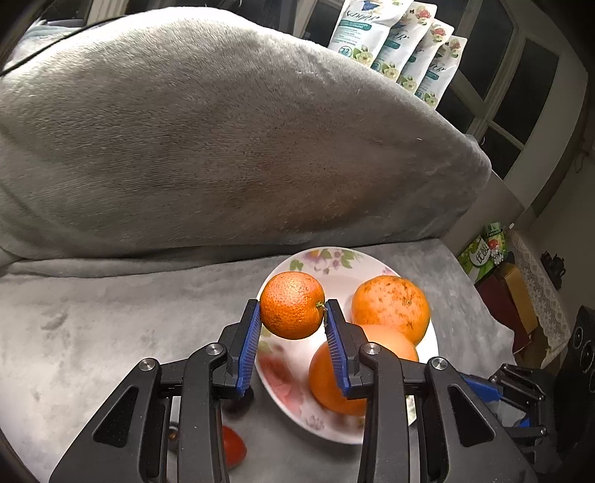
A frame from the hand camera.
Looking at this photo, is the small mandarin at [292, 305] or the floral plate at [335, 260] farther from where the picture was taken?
the floral plate
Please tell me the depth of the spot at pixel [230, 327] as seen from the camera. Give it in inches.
~3.8in
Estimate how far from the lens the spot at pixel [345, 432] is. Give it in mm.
~112mm
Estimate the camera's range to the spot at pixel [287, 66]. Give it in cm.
~9.9cm
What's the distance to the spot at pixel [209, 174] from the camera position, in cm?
~12.8cm
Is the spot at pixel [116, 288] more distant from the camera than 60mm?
yes
